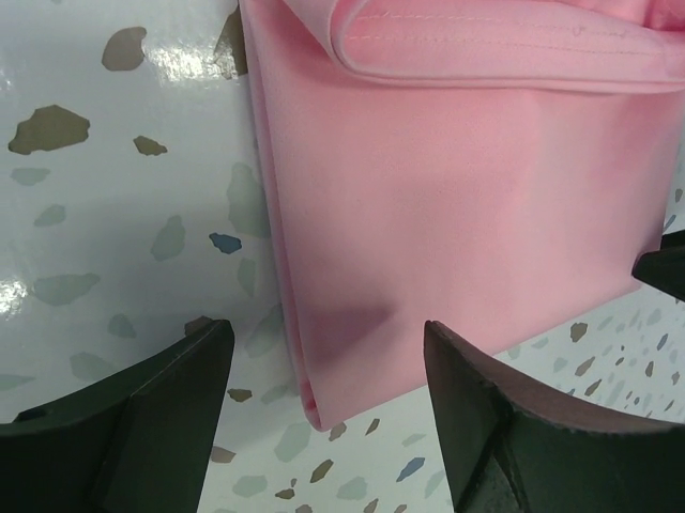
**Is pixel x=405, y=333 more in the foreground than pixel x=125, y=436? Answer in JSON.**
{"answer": false}

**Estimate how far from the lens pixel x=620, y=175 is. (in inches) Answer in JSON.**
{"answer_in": 8}

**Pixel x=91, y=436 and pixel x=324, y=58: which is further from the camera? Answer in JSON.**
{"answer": "pixel x=324, y=58"}

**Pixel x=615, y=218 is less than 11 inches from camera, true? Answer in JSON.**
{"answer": true}

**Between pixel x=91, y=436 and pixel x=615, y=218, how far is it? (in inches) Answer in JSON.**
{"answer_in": 9}

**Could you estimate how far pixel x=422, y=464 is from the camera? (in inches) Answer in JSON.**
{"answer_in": 9}

